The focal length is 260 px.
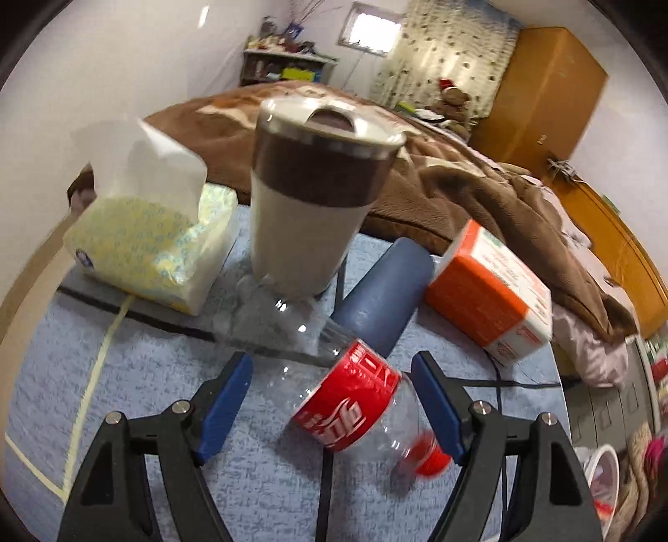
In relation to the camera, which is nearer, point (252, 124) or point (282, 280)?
point (282, 280)

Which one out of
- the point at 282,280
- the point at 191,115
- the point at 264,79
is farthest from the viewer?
the point at 264,79

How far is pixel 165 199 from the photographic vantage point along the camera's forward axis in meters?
0.13

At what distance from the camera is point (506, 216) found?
1.549 feet

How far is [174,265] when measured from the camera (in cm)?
13.3

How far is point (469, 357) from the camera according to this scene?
206 millimetres

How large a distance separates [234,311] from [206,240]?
5.4cm

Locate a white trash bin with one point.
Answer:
(601,475)

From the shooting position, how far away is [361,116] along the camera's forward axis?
131 millimetres

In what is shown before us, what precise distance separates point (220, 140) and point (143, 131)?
0.35 meters

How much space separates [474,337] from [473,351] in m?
0.01

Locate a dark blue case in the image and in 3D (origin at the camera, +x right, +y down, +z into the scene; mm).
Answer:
(384,296), at (41, 6, 194)

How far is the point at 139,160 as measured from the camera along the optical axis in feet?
0.37

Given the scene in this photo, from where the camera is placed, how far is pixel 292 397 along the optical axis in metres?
0.15

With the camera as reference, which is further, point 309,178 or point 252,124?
point 252,124

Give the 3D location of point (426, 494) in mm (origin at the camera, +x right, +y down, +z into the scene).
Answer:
(65, 141, 124)

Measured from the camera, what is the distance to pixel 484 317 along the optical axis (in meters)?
0.20

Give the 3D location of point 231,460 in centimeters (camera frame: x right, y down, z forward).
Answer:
(-5.7, 9.9, 11.4)

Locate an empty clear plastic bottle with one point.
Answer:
(346,400)

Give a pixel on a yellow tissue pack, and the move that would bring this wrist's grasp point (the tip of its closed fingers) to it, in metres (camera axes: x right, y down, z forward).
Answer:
[150,246], offset (-0.111, -0.060, -0.001)

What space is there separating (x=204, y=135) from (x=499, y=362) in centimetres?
56.2
